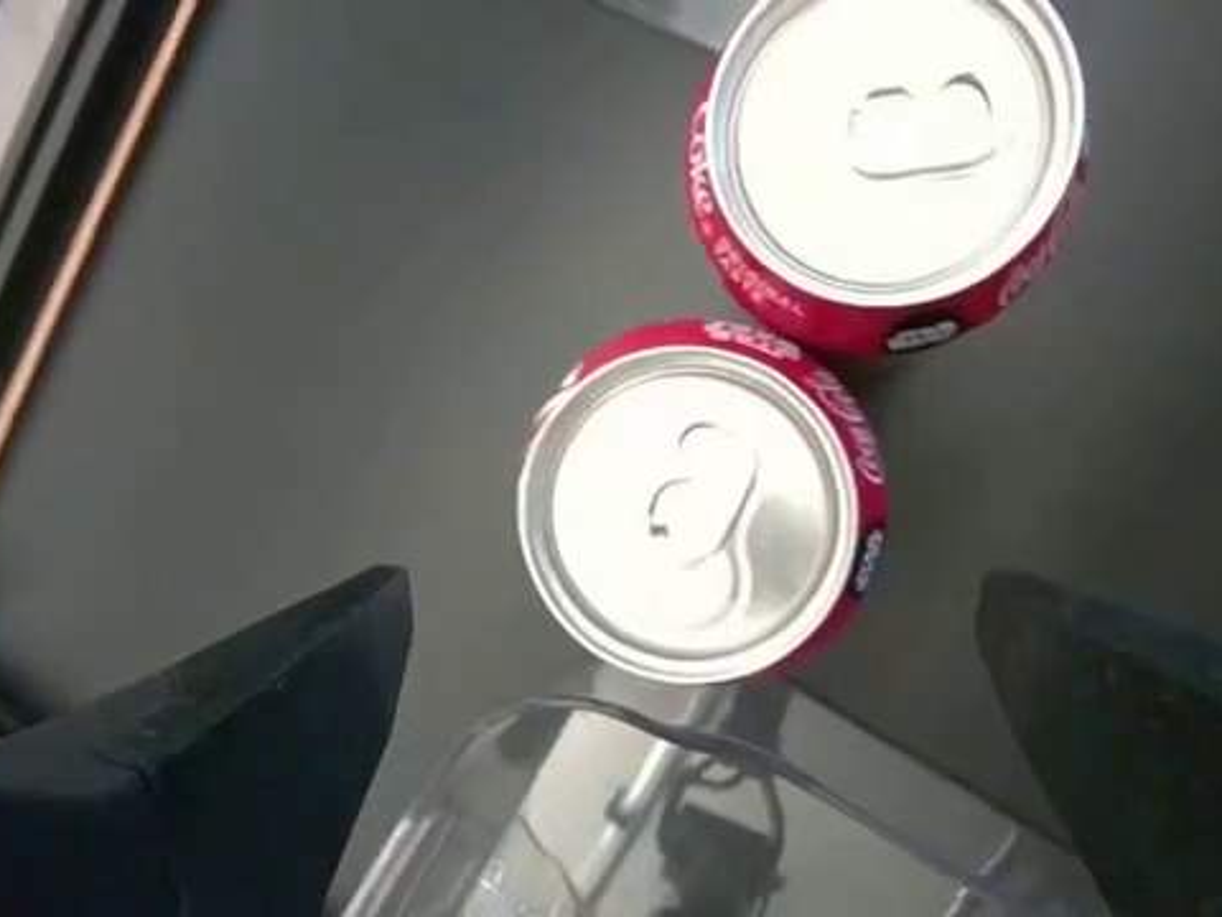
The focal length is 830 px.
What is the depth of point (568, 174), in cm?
25.0
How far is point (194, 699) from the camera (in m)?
0.07
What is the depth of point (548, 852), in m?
0.27
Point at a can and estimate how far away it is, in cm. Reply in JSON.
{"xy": [887, 138], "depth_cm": 12.3}
